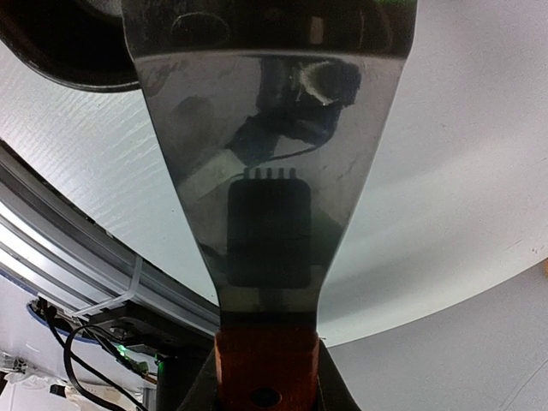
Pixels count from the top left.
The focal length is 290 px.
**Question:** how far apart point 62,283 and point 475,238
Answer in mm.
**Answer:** Approximately 295 millimeters.

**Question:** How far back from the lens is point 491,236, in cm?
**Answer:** Approximately 17.9 centimeters.

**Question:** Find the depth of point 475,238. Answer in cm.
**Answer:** Approximately 17.8 centimeters.

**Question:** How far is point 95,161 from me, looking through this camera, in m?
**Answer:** Approximately 0.114 meters.

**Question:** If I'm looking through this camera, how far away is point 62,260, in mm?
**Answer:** Approximately 146 millimeters.

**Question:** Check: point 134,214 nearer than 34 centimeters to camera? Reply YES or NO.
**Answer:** YES.

